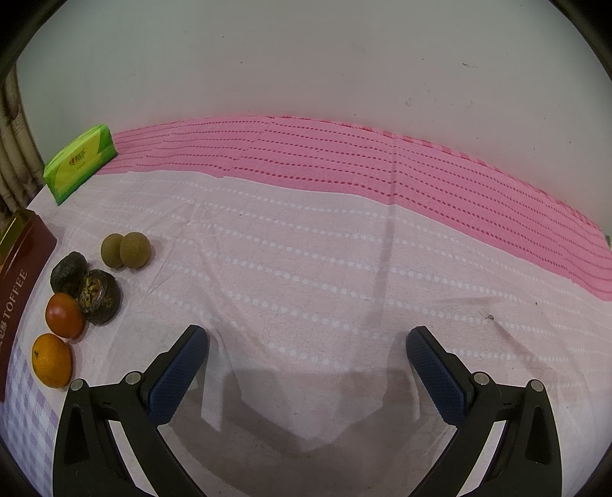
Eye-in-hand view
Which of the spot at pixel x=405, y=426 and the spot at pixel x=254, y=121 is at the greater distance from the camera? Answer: That would be the spot at pixel x=254, y=121.
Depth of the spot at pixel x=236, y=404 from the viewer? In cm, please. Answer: Depth: 9.1 cm.
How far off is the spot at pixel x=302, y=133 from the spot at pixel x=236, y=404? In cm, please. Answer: 25.7 cm or so.
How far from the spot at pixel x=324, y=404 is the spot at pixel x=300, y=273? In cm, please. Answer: Roughly 7.3 cm.
